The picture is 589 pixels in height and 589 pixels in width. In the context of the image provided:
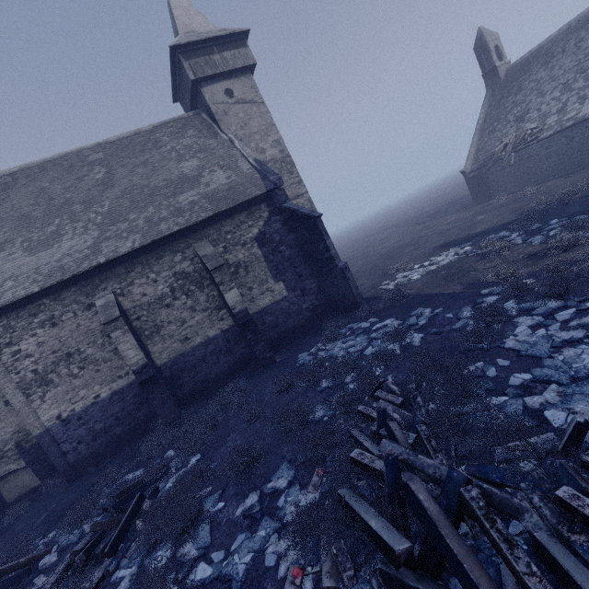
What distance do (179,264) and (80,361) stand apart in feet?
17.3

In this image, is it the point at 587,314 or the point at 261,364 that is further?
the point at 261,364

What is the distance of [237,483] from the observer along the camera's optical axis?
6.49 meters

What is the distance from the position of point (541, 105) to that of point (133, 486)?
31.0 meters

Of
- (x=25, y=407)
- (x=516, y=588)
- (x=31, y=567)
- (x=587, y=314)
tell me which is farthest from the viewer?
(x=25, y=407)

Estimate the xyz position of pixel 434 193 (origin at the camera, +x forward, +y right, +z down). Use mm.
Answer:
(72375, 34491, -24766)

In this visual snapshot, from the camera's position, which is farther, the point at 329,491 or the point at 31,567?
the point at 31,567

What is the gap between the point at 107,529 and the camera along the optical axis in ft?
22.0

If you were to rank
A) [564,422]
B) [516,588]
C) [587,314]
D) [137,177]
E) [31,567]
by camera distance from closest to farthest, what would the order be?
[516,588] → [564,422] → [587,314] → [31,567] → [137,177]

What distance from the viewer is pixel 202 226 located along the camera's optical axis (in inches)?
512

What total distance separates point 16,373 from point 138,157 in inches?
420

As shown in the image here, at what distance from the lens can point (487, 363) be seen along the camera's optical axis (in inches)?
243

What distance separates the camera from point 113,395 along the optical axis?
11.8 m

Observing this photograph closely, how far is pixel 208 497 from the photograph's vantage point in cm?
642

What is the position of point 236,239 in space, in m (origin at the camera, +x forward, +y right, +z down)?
(13.47, -2.67, -2.50)

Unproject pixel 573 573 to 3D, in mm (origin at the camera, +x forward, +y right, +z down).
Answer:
(2547, 2416, 2416)

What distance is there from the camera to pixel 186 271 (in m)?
12.8

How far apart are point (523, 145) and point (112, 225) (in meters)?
26.3

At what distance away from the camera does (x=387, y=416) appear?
18.0 ft

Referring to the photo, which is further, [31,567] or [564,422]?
[31,567]

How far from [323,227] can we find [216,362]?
25.6ft

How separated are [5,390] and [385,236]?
122 feet

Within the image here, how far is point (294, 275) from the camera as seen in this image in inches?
565
